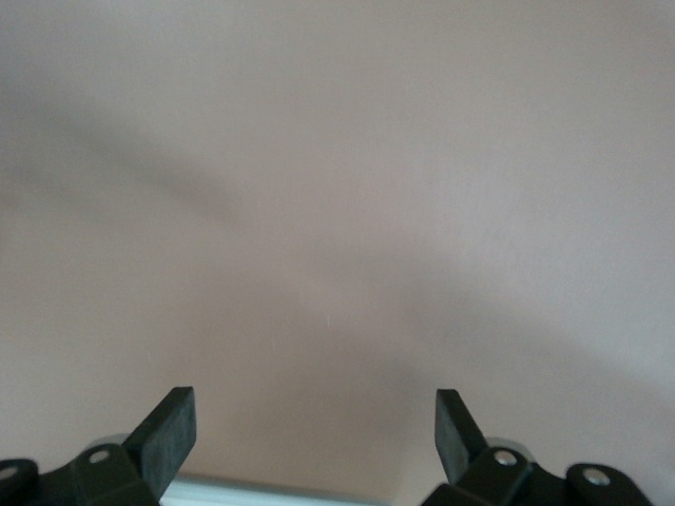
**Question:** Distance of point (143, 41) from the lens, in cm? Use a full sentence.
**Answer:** Point (143, 41) is at a depth of 31.6 centimeters.

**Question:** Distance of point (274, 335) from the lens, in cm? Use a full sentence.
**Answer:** Point (274, 335) is at a depth of 40.1 centimeters.

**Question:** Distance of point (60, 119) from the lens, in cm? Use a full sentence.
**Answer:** Point (60, 119) is at a depth of 32.5 centimeters.

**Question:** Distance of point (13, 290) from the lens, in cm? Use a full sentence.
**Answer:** Point (13, 290) is at a depth of 36.0 centimeters.

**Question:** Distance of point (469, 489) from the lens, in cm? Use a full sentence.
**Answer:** Point (469, 489) is at a depth of 8.8 centimeters.

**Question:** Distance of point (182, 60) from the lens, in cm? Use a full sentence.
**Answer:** Point (182, 60) is at a depth of 32.3 centimeters.

